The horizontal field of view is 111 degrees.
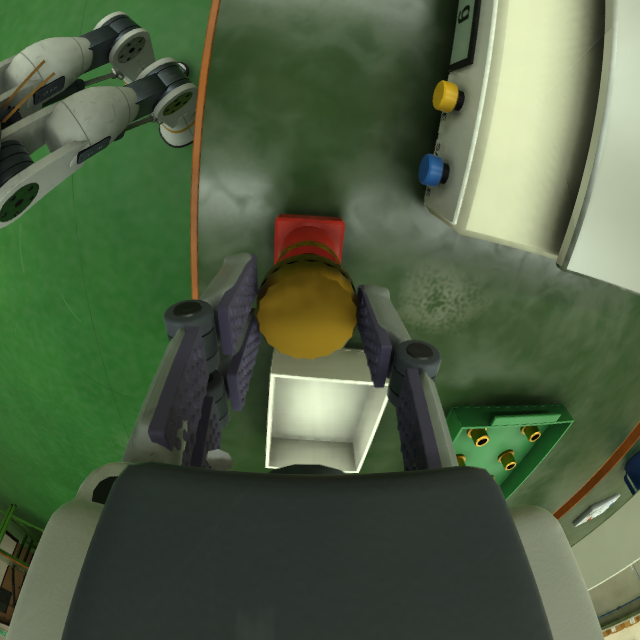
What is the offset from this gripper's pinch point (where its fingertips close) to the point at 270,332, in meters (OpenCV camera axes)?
(-0.016, 0.005, 0.007)

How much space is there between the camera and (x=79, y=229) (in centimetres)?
95.7

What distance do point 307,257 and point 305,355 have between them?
43mm

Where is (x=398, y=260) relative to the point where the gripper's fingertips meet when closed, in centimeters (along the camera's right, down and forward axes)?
(6.1, -4.3, 9.7)

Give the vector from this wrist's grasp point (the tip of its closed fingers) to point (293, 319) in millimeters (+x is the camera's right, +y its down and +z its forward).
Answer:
(-6, -1, 4)

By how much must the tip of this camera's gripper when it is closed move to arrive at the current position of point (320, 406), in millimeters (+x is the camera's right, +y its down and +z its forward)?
(6, 79, 165)

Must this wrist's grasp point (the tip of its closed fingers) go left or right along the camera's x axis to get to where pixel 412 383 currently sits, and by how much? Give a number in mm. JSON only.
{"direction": "right", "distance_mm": 31}

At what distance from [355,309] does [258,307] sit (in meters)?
0.04

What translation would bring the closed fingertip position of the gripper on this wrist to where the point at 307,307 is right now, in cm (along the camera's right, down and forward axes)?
(0.0, -0.6, 0.2)

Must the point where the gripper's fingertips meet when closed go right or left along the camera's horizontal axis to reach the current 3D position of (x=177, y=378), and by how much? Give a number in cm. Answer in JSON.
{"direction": "left", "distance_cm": 2.6}

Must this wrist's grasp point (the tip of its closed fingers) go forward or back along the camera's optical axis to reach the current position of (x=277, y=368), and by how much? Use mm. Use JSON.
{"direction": "forward", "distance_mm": 101}

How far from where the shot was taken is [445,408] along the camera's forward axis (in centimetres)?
31.2

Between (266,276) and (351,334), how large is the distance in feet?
0.14

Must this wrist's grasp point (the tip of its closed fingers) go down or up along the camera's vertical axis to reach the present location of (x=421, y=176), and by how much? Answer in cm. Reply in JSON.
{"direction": "up", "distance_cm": 8.0}

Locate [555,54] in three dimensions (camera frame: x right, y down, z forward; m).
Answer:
(0.121, -0.136, 0.100)

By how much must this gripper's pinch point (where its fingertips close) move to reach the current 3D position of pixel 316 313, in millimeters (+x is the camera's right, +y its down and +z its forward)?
(4, -3, 3)

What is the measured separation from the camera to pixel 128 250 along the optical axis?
101.6 centimetres

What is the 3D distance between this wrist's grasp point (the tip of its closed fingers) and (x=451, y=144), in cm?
12.7

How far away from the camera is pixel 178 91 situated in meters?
0.44

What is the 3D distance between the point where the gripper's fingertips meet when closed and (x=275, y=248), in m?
0.09
